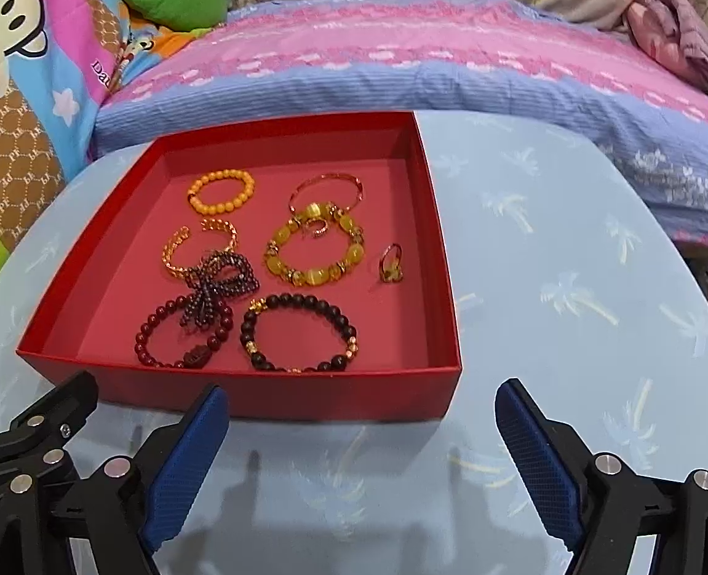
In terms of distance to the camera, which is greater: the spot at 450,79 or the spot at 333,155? spot at 450,79
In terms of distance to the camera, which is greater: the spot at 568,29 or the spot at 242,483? spot at 568,29
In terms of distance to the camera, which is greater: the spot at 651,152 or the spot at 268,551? spot at 651,152
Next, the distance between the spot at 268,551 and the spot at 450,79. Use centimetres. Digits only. 48.9
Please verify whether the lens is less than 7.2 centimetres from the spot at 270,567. no
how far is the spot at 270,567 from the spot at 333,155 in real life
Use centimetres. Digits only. 31.0
